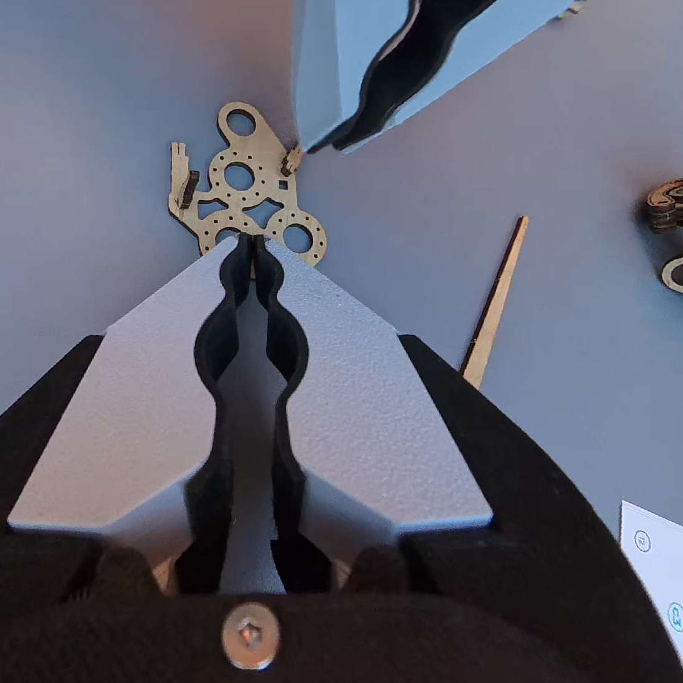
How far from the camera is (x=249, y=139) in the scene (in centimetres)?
15.8

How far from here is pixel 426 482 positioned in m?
0.07

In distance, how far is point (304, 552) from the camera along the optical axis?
14.4 centimetres

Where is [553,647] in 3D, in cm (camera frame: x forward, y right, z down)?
(6.1, 2.1, 3.1)

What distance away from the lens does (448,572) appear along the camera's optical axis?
0.216 feet

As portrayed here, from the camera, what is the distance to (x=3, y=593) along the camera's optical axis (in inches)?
2.18

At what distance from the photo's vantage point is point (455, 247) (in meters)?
0.19

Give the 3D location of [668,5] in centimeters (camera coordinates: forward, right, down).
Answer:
(28.6, 17.4, -18.4)

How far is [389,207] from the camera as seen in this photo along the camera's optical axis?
0.18 metres

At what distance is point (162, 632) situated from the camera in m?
0.05

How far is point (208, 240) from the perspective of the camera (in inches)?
5.74
